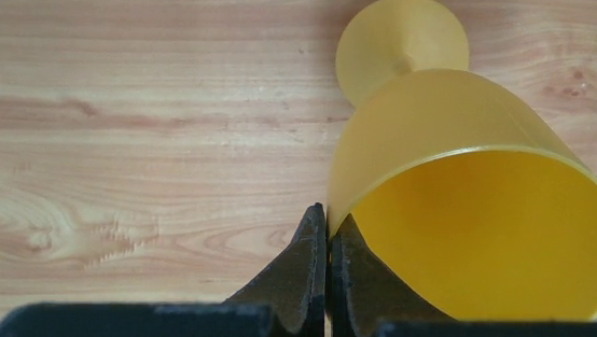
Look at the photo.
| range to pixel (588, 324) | 3.3 centimetres |
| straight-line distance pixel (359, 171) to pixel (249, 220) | 20.7 centimetres |
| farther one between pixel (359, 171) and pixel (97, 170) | Pixel (97, 170) |
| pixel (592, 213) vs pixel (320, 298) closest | Pixel (320, 298) |
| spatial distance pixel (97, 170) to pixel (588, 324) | 31.2 centimetres |
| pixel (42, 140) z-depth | 30.1 centimetres |
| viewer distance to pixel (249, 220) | 31.3 centimetres |
